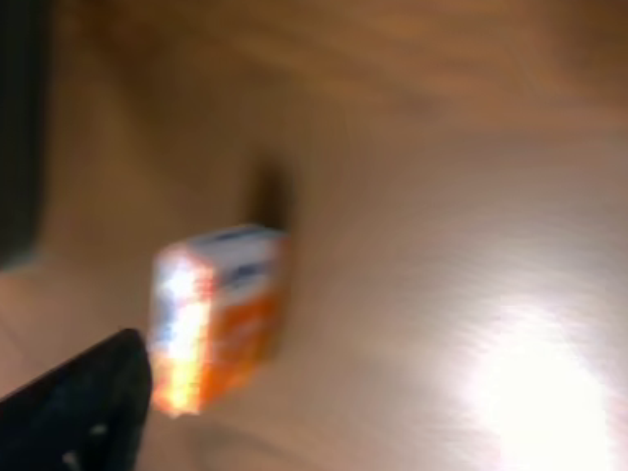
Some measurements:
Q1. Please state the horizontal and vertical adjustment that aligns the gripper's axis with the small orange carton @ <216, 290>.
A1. 7.2 cm to the left, 6.1 cm down

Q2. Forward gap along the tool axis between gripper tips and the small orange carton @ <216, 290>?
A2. about 10.8 cm

